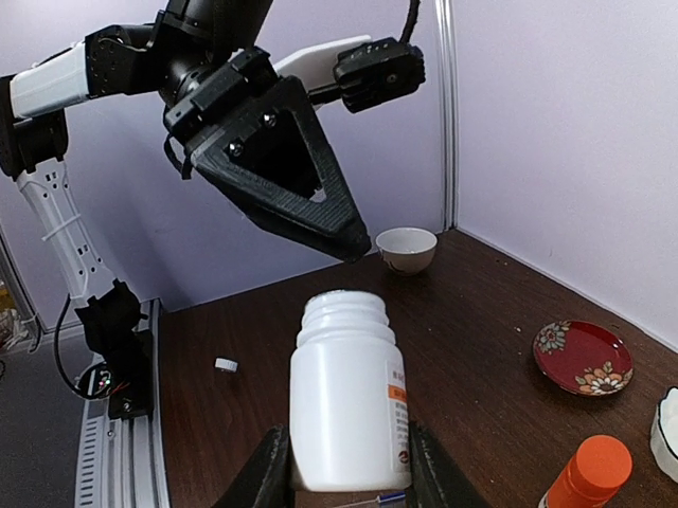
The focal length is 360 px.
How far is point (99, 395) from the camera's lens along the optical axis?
412 millimetres

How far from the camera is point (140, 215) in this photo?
594 mm

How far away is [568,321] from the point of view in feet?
1.544

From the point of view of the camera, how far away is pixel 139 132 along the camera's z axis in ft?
1.773

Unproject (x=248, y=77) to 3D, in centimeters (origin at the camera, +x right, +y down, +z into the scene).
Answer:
(-4.8, -8.8, 16.2)

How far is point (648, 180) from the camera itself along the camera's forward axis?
0.414 metres

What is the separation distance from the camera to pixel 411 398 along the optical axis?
41.5 centimetres

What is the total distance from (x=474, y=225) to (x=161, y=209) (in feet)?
2.301

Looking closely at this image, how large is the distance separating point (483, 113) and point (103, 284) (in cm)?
77.9

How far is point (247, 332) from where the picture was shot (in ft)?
1.845

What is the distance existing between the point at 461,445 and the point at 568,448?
0.128 meters

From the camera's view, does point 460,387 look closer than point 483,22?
Yes

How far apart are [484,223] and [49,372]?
3.157 ft

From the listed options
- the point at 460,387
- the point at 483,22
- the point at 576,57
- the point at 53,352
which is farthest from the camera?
the point at 483,22

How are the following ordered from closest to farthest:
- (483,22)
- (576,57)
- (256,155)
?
1. (256,155)
2. (576,57)
3. (483,22)

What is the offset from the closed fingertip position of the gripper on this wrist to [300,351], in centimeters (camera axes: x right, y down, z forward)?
(-1.4, -2.7, 0.2)

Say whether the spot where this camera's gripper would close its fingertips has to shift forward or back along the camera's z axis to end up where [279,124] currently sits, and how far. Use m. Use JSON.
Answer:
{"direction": "forward", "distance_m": 0.073}

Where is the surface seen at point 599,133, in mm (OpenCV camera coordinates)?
(428, -198, 476)

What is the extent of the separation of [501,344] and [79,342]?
2.406ft

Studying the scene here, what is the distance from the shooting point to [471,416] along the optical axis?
37.7cm

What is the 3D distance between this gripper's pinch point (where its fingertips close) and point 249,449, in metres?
0.338

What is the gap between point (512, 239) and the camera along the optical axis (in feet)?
2.404

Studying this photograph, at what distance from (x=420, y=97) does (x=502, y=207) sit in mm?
311

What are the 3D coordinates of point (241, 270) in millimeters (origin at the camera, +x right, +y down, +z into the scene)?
(-214, 39, 725)

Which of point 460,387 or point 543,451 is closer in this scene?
point 543,451

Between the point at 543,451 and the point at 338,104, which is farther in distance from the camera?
the point at 338,104

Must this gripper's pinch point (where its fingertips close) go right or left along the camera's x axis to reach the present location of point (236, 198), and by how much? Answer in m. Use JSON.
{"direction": "left", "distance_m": 0.053}
